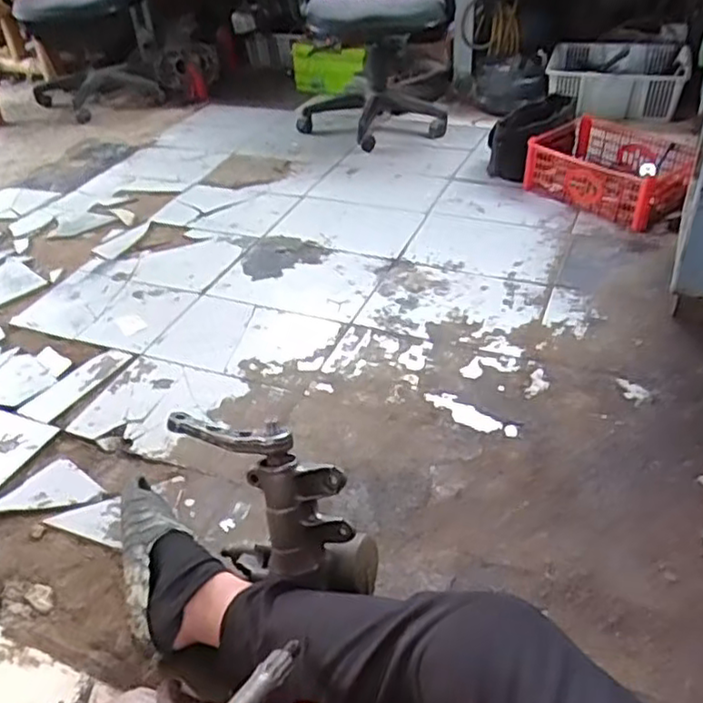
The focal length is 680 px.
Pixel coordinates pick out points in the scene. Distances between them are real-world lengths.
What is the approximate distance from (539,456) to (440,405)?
0.208 metres

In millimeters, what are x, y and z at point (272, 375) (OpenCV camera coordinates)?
(-159, 49, 1379)

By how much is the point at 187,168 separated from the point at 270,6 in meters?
0.744

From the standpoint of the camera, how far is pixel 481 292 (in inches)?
58.78

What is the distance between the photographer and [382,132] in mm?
1994

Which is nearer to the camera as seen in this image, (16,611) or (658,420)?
(16,611)

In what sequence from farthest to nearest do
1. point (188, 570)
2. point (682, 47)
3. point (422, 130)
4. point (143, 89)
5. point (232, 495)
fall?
point (143, 89) > point (422, 130) > point (682, 47) > point (232, 495) > point (188, 570)

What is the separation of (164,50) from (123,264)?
1.024m

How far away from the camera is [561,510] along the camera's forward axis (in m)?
1.061

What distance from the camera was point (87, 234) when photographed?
1.773m

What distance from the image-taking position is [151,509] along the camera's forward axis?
995 mm

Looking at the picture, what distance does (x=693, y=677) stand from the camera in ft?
2.764

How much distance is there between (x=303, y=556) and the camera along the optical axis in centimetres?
88.4

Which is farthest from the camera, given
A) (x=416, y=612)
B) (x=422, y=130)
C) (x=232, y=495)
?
(x=422, y=130)

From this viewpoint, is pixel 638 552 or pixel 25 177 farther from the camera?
pixel 25 177

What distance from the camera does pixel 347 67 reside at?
2.107 m

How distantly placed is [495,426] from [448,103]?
1.189 metres

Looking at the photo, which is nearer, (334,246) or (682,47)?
(682,47)

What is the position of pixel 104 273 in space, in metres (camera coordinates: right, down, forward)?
(-0.599, -0.189, 1.659)

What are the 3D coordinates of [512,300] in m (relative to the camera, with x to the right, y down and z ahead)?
(0.344, -0.109, 1.456)

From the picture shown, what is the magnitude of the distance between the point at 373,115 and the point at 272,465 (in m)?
1.371

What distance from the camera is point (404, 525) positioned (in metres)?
1.074

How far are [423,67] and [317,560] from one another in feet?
5.097
